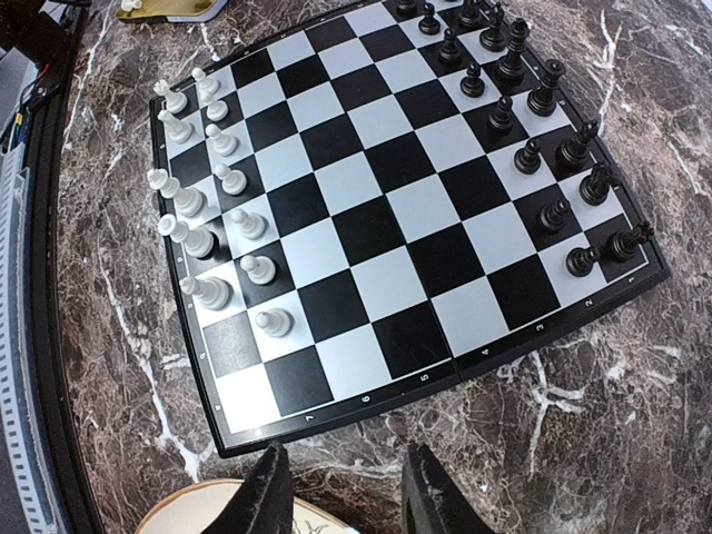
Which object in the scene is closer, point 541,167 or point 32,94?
point 541,167

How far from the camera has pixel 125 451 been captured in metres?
0.223

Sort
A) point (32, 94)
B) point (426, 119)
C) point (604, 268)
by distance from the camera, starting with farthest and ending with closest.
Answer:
point (32, 94), point (426, 119), point (604, 268)

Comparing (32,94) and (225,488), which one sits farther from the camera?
(32,94)

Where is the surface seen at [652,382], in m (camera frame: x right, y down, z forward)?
(0.181, 0.067, 0.168)

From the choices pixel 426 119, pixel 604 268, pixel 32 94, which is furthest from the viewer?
pixel 32 94

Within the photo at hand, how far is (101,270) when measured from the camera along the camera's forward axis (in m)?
0.260

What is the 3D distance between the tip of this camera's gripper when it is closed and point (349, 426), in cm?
11.2

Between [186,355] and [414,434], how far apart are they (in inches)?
5.88

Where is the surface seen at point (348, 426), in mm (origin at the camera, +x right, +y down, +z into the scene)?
(2, 88, 200)

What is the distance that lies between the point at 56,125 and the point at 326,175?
35.2 cm

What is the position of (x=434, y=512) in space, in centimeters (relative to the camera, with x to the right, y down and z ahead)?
(1.8, 4.8, 6.4)

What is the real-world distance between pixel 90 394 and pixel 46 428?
7.8 cm

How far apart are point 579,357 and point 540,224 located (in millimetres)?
78

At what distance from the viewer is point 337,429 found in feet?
0.659

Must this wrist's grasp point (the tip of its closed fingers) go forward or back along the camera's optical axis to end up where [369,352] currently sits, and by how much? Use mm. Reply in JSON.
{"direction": "forward", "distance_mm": 98}

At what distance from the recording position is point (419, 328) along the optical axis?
7.45 inches

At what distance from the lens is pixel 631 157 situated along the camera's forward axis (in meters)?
0.199

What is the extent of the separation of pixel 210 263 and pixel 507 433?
19.7 centimetres

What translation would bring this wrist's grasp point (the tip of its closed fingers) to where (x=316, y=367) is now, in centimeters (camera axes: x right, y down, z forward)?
(-1.6, 0.0, 10.1)

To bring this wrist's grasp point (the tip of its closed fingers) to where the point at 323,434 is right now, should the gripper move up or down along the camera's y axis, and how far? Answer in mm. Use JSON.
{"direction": "down", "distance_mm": 42}

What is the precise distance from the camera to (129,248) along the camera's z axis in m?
0.258

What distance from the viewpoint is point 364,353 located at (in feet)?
0.629

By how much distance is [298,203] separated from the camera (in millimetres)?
218

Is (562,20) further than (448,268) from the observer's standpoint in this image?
Yes

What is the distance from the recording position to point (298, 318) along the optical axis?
20.3 centimetres

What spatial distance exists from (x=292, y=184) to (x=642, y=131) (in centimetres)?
24.6
